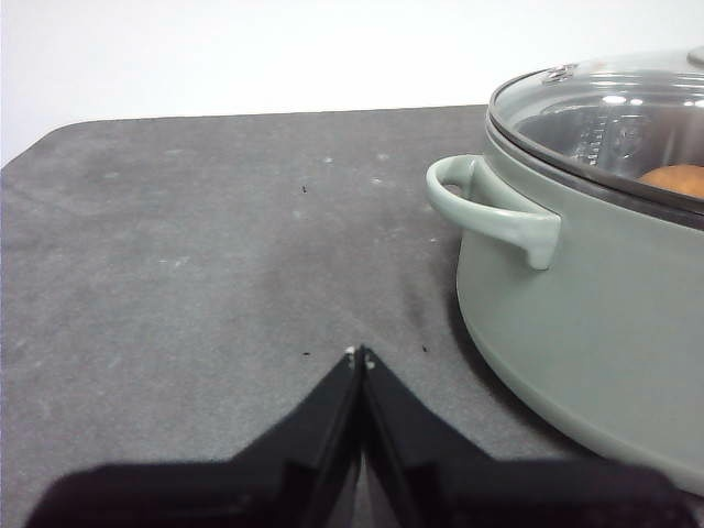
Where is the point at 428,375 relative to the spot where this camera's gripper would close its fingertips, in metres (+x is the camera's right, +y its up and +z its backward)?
(0.040, -0.038, -0.158)

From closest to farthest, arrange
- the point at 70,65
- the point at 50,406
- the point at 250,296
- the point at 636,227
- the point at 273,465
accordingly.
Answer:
the point at 273,465
the point at 636,227
the point at 50,406
the point at 250,296
the point at 70,65

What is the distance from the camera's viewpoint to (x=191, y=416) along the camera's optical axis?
0.882ft

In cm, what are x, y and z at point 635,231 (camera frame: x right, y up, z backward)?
(9.4, 1.1, -17.2)

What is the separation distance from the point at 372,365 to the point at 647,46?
0.840 metres

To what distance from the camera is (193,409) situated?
0.273m

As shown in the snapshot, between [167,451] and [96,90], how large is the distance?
0.627m

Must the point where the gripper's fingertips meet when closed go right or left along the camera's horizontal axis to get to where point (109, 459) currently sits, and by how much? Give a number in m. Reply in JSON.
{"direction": "left", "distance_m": 0.124}

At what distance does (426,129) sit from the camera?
2.177 feet

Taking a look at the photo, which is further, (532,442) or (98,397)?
(98,397)

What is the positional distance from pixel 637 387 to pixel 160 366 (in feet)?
0.823

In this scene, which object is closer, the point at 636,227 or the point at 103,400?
the point at 636,227

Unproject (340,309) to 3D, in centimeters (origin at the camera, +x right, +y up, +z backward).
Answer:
(-1.4, -3.1, -34.3)

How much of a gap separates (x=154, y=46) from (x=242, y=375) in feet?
1.877

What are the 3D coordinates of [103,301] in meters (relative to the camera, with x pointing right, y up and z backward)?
(-0.182, -0.026, -0.356)

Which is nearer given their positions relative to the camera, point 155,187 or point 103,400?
point 103,400

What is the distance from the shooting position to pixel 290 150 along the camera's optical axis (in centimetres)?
61.0

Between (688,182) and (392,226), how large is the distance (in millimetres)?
232

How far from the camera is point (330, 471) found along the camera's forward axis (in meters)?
0.083

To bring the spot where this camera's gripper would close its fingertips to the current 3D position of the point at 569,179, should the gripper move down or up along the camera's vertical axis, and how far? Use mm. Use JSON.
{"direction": "up", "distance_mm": 59}

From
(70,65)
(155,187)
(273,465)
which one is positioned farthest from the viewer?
(70,65)

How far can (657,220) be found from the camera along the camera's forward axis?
16.5 cm

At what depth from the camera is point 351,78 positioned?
0.734m

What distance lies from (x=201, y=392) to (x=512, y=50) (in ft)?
2.203

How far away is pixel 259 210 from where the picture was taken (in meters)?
0.473

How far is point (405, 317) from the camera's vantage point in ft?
1.100

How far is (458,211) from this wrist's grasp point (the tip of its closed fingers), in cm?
9.3
